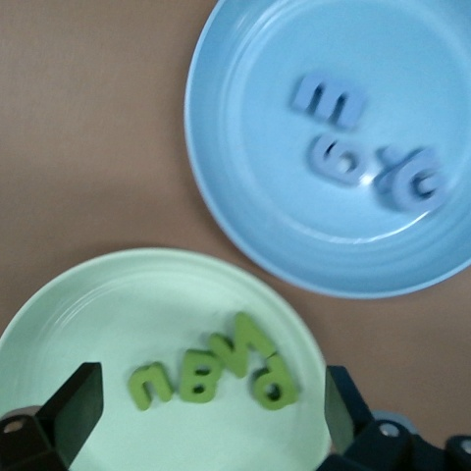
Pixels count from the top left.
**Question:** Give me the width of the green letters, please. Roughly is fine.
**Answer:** 22 mm

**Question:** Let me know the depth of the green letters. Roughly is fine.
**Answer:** 227 mm

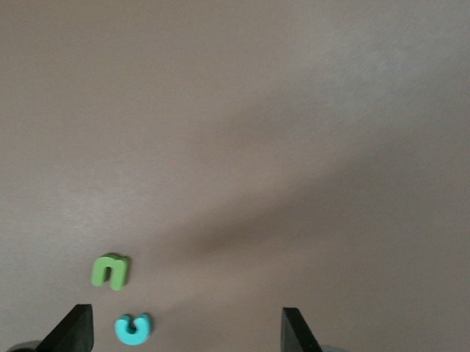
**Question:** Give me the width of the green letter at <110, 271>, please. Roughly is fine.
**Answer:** 26 mm

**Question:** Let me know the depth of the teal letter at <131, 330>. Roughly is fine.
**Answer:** 245 mm

